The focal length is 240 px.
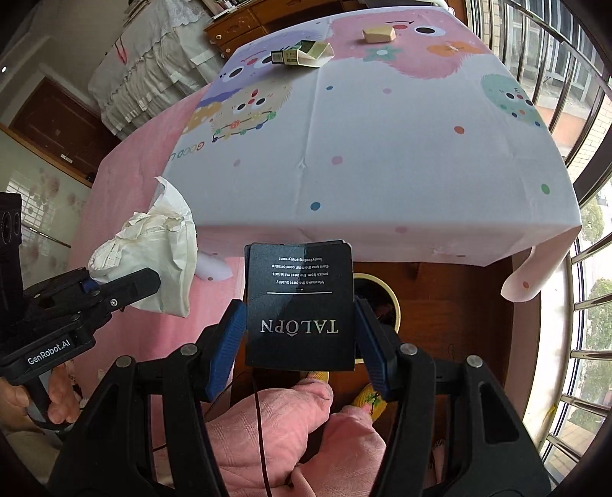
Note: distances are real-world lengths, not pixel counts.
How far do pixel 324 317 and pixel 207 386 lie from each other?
67 mm

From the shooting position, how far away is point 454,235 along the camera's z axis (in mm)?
209

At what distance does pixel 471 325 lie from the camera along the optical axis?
26.65 inches

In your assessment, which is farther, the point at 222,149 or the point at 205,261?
the point at 205,261

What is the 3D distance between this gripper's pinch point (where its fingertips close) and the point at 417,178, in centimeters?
18.1

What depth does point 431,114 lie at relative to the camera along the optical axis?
231mm

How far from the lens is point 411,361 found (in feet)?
0.220

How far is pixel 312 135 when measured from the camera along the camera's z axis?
29.5 cm

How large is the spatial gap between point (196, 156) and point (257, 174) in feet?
0.629

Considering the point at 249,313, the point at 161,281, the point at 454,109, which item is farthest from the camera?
the point at 454,109

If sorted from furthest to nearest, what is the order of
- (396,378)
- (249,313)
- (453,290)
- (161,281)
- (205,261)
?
(453,290), (205,261), (161,281), (249,313), (396,378)

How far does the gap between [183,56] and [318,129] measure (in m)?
1.810

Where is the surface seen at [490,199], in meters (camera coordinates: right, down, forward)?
(0.192, -0.041, 0.175)

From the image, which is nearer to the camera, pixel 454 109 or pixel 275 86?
pixel 454 109

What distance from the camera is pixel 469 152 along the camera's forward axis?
7.74 inches

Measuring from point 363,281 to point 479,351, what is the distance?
58.2 cm

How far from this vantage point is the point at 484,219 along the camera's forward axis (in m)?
0.175

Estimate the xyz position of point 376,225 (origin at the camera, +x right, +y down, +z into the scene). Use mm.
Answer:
(78, -16, 230)

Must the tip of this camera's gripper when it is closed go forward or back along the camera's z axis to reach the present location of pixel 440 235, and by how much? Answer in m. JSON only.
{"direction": "forward", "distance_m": 0.087}

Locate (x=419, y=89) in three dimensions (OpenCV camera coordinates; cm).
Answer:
(17.0, -21.6, 25.0)

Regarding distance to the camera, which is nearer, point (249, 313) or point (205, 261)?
point (249, 313)

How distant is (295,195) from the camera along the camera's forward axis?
0.272 m

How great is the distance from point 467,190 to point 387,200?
8.8cm

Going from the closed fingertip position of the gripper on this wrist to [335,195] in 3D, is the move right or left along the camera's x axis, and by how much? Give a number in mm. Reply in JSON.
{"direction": "right", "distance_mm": 37}

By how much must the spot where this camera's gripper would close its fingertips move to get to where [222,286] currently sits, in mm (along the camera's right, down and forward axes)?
(-216, 91, 485)

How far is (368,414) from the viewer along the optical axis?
2.004ft

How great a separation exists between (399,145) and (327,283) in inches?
8.05
